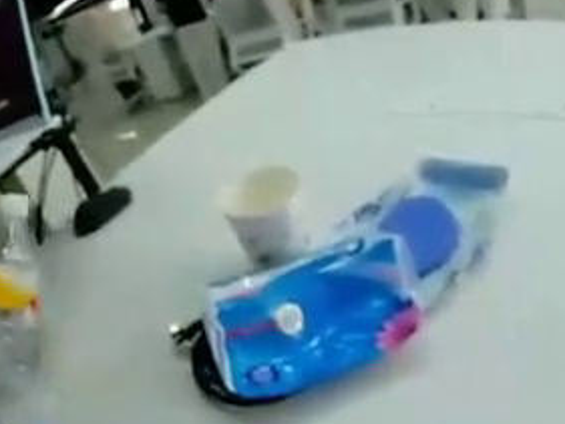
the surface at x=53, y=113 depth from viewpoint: 580 millimeters
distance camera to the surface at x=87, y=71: 4176 millimeters
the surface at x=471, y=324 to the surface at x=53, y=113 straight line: 620 millimeters
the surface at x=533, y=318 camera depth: 250 millimeters
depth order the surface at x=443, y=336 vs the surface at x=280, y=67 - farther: The surface at x=280, y=67
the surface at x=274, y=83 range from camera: 879 millimeters
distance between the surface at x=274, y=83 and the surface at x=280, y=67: 136 millimeters
